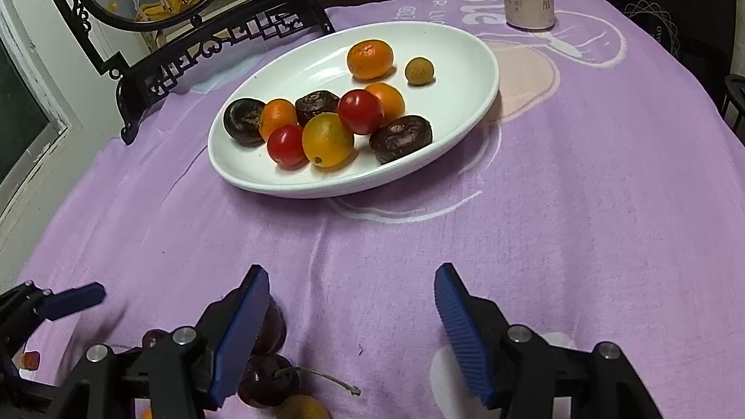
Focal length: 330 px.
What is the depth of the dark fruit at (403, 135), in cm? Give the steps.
True size ≈ 4.1 cm
Endpoints: (373, 151), (429, 123)
Size in pixels = √((429 - 373)² + (151 - 123)²) = 63 px
Distance from the camera = focal length · true size / size in pixels = 330 · 4.1 / 63 = 21.5 cm
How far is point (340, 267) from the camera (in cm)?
18.5
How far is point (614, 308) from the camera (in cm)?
11.2
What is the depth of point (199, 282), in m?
0.21
